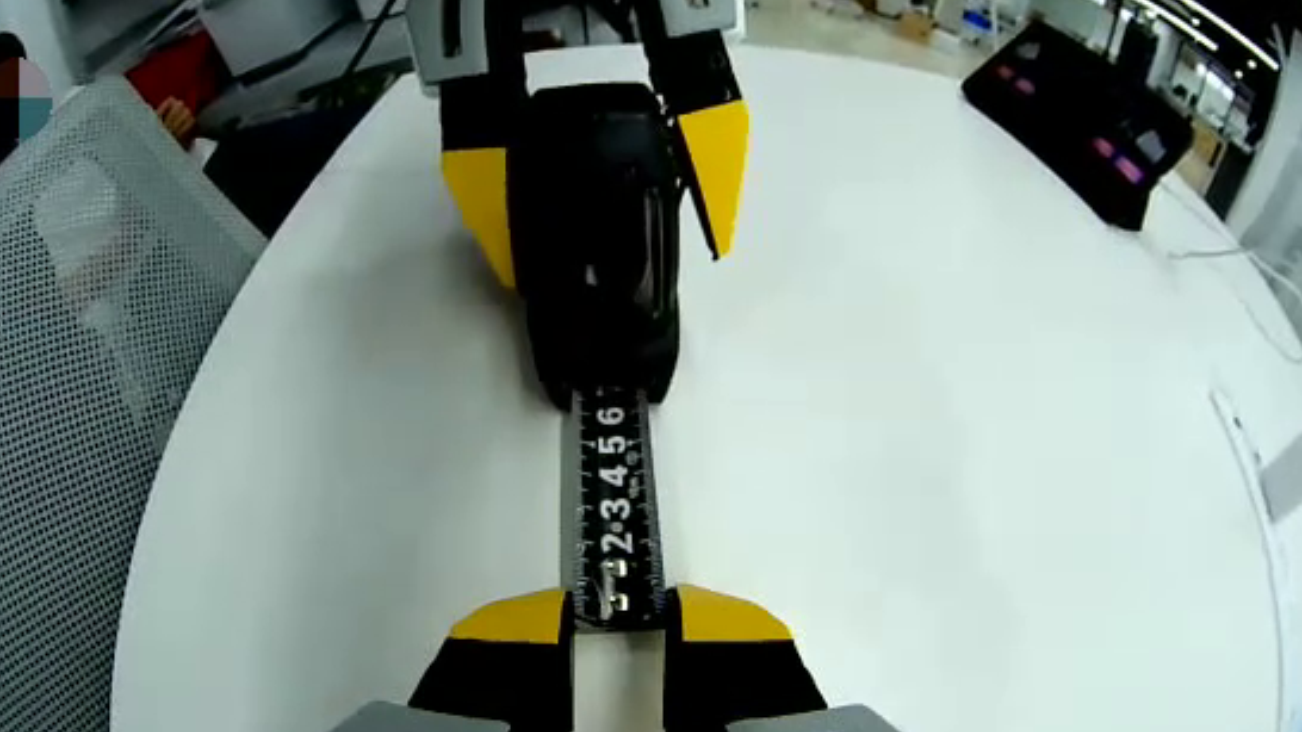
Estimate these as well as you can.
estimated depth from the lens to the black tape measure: 11.8 centimeters
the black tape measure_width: 2.1 centimeters
